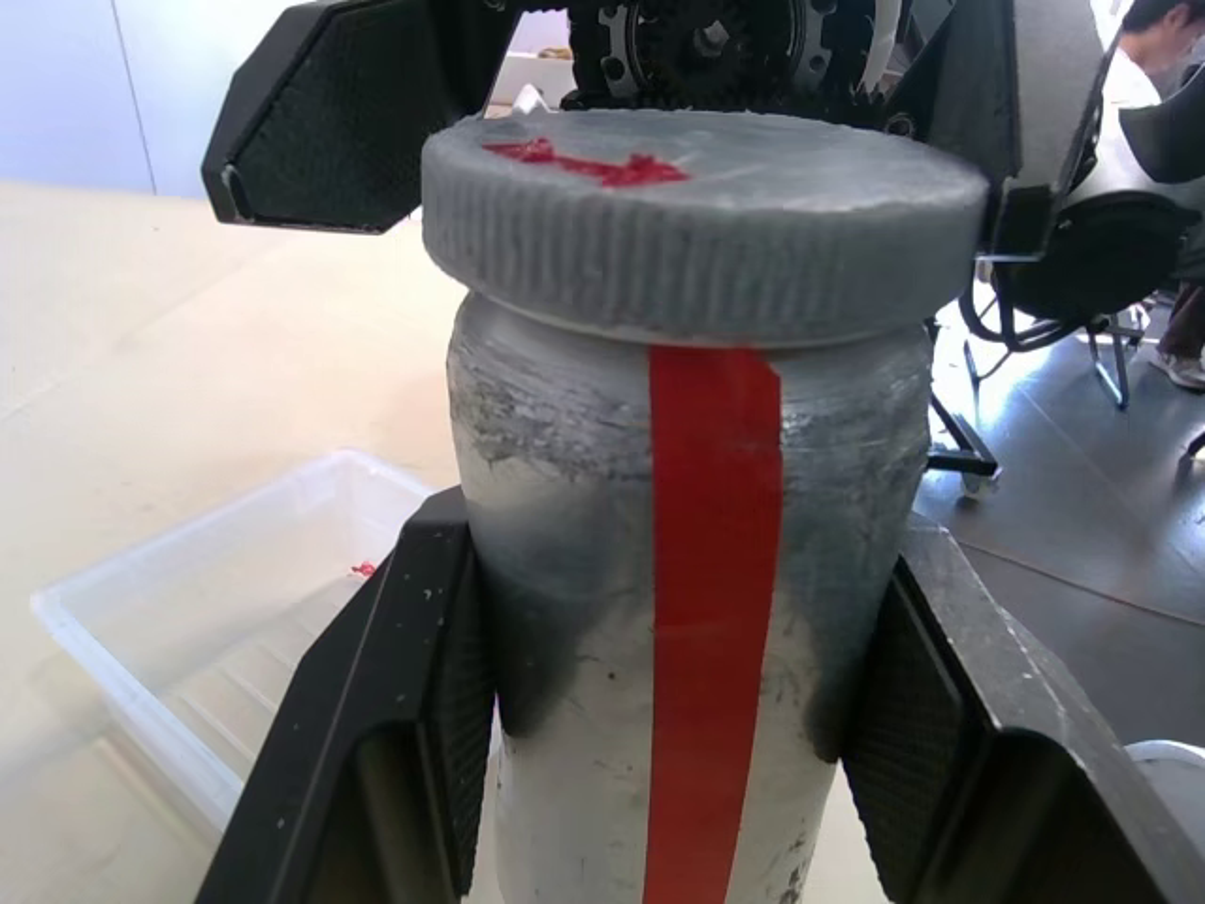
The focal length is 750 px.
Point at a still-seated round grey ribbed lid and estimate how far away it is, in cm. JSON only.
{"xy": [889, 217], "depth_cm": 5.4}
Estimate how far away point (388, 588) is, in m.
0.070
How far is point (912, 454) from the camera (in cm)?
6.4
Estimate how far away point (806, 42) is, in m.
0.115
